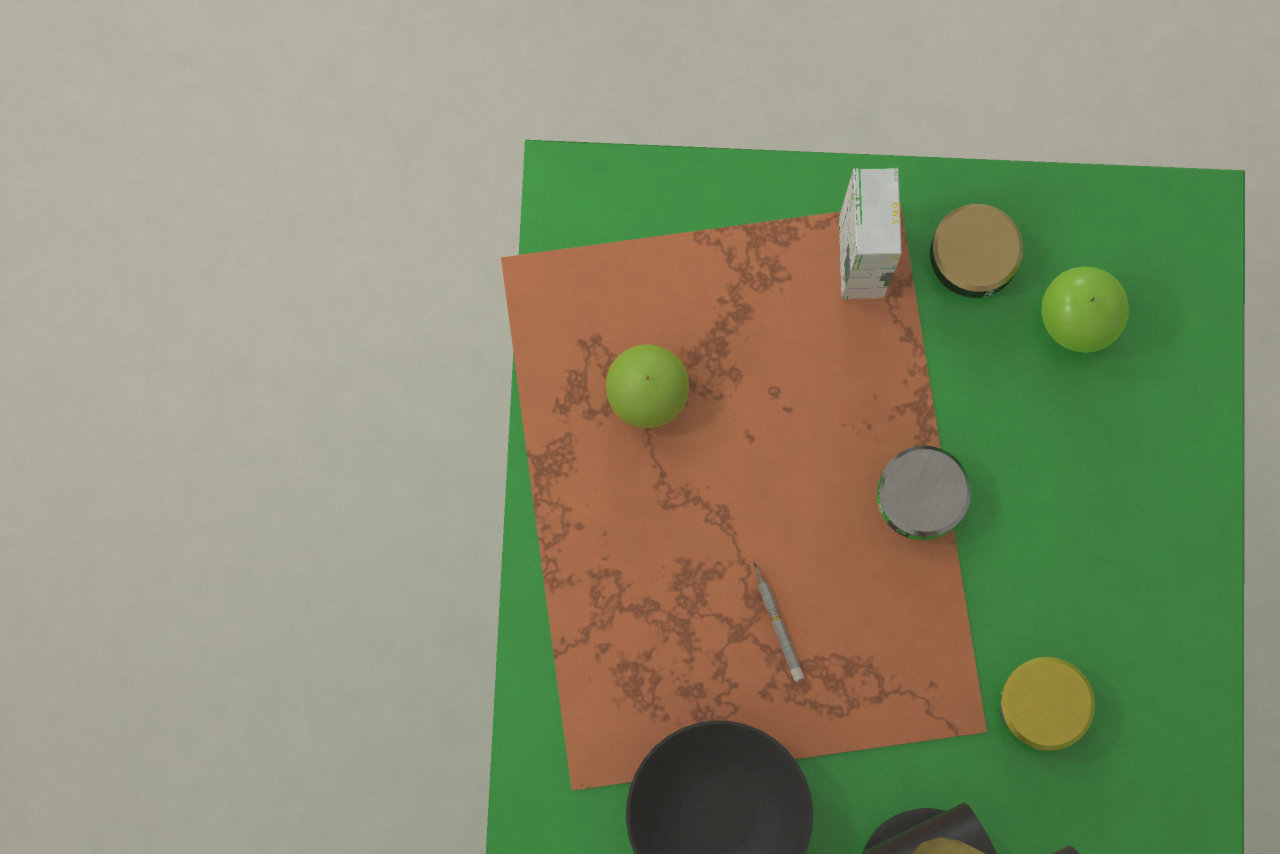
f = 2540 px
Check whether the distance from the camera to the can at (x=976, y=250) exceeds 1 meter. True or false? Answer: true
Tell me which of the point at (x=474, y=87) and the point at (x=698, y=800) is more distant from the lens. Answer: the point at (x=474, y=87)
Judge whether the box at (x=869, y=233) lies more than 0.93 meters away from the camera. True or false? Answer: true
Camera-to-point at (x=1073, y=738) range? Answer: 2.30 meters
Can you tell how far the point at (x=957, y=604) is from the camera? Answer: 2.36 meters
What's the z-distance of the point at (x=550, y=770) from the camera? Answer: 2.33 meters
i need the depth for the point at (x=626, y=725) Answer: 2.34 meters
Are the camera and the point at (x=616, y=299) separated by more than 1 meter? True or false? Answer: true
